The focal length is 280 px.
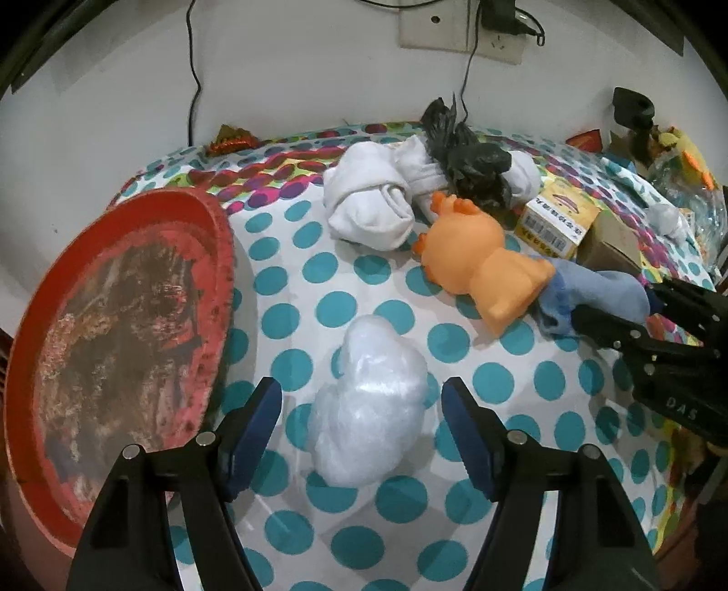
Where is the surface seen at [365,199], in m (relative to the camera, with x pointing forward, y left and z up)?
(0.155, -0.002, 0.064)

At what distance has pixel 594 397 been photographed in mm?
123

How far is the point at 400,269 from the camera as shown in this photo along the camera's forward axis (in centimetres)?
17.9

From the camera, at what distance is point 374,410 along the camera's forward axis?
0.096 metres

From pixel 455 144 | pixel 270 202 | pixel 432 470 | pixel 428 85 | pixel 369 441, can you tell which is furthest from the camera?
pixel 428 85

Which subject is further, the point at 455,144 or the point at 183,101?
the point at 183,101

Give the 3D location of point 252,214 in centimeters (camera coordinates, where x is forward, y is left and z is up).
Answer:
(22.0, 9.5, 8.2)

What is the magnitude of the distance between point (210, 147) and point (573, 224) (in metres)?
0.413

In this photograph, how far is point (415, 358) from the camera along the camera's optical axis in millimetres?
109

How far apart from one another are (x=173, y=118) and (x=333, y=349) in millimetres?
387

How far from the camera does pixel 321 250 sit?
0.625ft

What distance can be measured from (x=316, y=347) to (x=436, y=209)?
102 millimetres

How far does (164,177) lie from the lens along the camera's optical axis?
0.801 ft

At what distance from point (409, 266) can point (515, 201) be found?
96 millimetres

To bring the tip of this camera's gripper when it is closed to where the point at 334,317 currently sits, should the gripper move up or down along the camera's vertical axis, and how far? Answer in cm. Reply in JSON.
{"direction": "up", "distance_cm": 3.0}

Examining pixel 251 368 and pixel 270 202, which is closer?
pixel 251 368

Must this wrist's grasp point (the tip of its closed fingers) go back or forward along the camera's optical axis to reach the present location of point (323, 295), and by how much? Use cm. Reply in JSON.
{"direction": "forward", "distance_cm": 4.0}

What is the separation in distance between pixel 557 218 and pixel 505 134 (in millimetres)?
244

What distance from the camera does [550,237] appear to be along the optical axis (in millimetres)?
168

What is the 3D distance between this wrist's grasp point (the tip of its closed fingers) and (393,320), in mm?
44

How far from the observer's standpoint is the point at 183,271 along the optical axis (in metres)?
0.189

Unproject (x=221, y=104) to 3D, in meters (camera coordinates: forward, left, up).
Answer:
(0.258, 0.184, 0.266)

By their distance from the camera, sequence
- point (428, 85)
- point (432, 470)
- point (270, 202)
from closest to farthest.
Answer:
point (432, 470)
point (270, 202)
point (428, 85)

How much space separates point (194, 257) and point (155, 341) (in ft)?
0.250

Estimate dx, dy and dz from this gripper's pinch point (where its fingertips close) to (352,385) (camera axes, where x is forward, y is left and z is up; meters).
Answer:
(-0.029, 0.003, 0.007)

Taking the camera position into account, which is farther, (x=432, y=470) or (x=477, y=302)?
(x=477, y=302)

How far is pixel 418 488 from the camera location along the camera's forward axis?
0.110m
